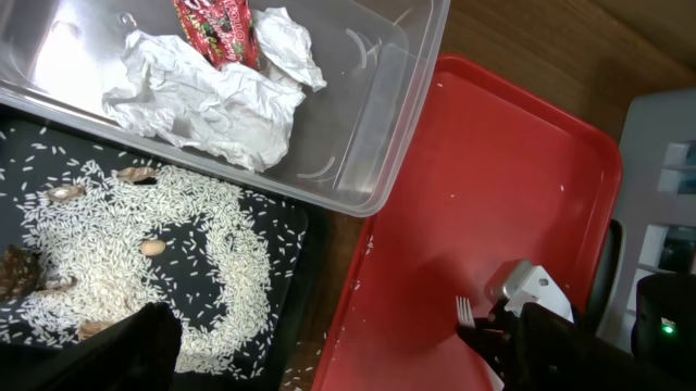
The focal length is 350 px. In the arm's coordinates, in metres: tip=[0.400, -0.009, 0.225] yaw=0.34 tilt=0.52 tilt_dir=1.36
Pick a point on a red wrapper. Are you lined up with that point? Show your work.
Red wrapper: pixel (215, 20)
Where the gripper would land: (273, 229)
Gap right in the image ≈ -0.049 m
Gap up in the image ≈ 0.166 m
Image right, in the arm's axes = (cos(yaw), sin(yaw)) = (cos(0.34), sin(0.34)) = (0.943, 0.333)
Image up, in the arm's axes = (-sin(yaw), cos(yaw)) = (-0.333, 0.943)
Move = gap right × image right + gap up × image up = -0.049 × (0.943, 0.333) + 0.166 × (-0.333, 0.943) = (-0.101, 0.140) m
New position = tip + move = (0.400, -0.009) + (-0.101, 0.140) = (0.299, 0.131) m
Distance to move = √((-0.101)² + 0.140²) = 0.173 m
Lined up (within 0.02 m)? 0.173 ≥ 0.02, so no
